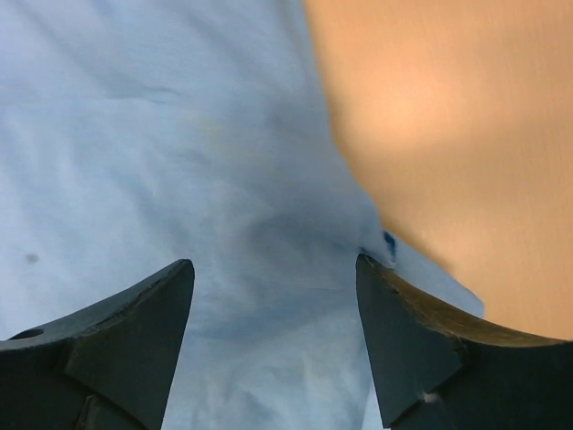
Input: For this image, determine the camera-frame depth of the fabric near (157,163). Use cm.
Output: 17.4 centimetres
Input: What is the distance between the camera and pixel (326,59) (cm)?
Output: 15.5 centimetres
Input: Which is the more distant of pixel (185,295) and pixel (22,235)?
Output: pixel (22,235)
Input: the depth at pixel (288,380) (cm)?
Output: 19.3 centimetres
